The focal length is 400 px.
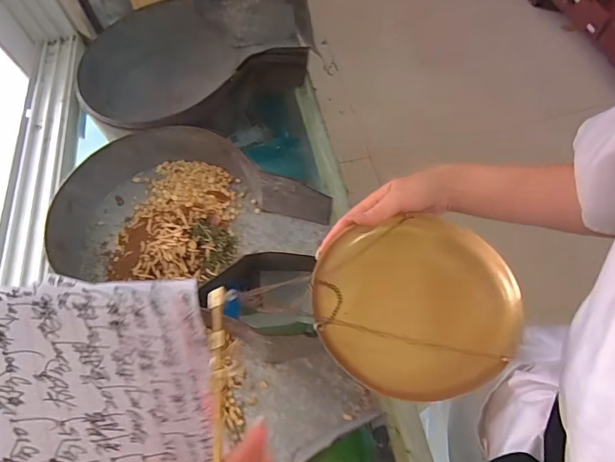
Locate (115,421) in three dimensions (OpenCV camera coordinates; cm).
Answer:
(-8.7, 8.7, 18.4)

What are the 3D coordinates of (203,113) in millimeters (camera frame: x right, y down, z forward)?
(-151, -171, 588)

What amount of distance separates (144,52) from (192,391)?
2.188ft

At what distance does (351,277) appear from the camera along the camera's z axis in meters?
0.389

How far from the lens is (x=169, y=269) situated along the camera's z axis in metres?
0.532

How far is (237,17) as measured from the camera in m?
0.679

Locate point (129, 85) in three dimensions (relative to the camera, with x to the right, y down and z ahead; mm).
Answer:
(-315, -257, 716)

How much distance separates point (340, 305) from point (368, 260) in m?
0.053

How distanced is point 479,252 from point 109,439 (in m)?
0.332

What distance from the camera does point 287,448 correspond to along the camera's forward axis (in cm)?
43.3

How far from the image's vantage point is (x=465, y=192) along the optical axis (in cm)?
42.5

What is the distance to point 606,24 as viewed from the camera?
1695mm

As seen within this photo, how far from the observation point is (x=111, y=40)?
691mm

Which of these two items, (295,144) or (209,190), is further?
(295,144)

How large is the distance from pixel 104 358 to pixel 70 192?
17.05 inches

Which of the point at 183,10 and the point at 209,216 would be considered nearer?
the point at 209,216

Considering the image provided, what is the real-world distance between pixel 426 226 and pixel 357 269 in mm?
84

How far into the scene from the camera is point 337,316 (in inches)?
14.72

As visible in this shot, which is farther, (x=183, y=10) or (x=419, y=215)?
(x=183, y=10)

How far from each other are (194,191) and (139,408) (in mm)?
437

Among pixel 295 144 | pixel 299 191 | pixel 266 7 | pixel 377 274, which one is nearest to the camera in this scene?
pixel 377 274

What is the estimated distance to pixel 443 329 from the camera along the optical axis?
352 millimetres

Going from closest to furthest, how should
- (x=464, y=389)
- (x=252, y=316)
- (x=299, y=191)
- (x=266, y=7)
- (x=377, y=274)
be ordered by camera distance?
(x=464, y=389)
(x=377, y=274)
(x=299, y=191)
(x=252, y=316)
(x=266, y=7)
